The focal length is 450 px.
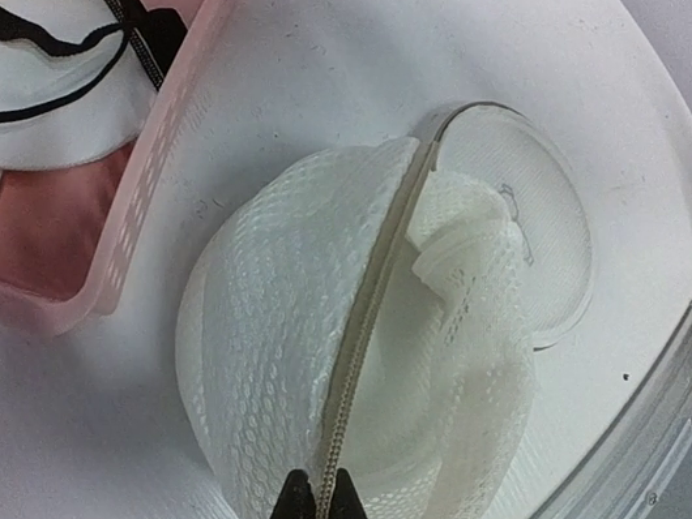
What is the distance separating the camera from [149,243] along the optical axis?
0.199 metres

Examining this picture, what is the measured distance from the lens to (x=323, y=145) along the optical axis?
241 millimetres

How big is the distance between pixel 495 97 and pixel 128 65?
0.244 m

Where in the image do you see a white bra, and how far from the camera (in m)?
[34,67], 0.163 m

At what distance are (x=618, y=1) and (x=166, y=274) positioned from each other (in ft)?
1.981

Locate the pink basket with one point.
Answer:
[162, 149]

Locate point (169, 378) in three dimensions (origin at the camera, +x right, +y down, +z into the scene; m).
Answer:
(-0.081, 0.055, 0.189)

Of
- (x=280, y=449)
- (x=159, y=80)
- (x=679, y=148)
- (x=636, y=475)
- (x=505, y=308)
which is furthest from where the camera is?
(x=679, y=148)

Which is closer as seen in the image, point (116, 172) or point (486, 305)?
point (486, 305)

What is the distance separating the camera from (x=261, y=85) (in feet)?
0.779

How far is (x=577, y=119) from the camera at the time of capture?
331 millimetres

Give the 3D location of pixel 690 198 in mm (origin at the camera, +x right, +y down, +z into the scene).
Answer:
(375, -66, 384)

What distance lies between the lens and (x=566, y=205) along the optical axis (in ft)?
0.982

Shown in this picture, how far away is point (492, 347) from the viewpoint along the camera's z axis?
161 millimetres

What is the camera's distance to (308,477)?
0.082 m

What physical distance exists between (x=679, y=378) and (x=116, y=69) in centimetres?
46.1

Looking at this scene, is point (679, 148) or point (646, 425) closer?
point (646, 425)

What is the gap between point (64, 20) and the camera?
0.174m

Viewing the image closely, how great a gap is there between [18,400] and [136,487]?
0.069 metres
